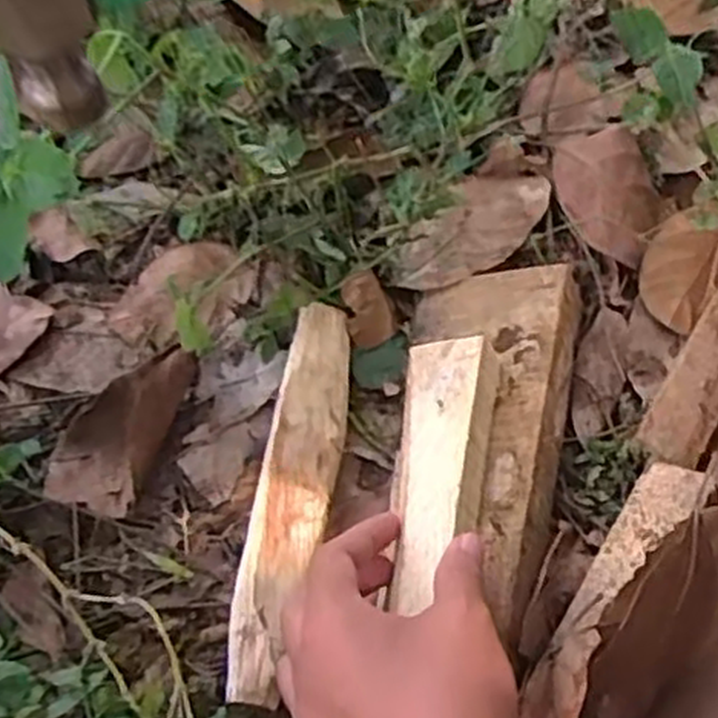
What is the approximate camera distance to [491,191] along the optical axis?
558mm

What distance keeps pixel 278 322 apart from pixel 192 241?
0.264ft

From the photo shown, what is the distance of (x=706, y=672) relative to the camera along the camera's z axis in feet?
1.293

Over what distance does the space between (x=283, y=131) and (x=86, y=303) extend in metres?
0.189

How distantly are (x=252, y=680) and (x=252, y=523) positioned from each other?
0.239 ft

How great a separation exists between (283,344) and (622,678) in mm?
253

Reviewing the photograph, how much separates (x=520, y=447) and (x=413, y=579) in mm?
90

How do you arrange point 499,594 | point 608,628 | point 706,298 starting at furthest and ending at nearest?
point 706,298, point 499,594, point 608,628

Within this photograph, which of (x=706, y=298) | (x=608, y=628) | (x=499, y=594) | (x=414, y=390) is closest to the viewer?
(x=608, y=628)

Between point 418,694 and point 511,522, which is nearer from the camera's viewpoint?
point 418,694

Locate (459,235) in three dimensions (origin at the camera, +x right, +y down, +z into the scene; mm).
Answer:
(59, -73, 548)

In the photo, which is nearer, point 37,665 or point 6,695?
point 6,695

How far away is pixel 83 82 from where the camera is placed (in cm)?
30.0

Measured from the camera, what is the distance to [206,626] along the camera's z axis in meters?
0.447

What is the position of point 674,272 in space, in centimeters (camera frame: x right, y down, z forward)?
(18.6, -5.1, 54.4)

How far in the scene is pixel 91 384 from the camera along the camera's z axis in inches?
20.21

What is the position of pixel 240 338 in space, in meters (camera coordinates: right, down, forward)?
(-0.066, -0.011, 0.522)

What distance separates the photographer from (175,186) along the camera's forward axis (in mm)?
608

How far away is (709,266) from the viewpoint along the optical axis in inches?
21.25

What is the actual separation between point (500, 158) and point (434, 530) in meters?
0.263

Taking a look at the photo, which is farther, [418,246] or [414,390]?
[418,246]

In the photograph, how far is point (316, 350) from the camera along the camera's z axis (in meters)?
0.501

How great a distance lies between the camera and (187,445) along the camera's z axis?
1.627 feet
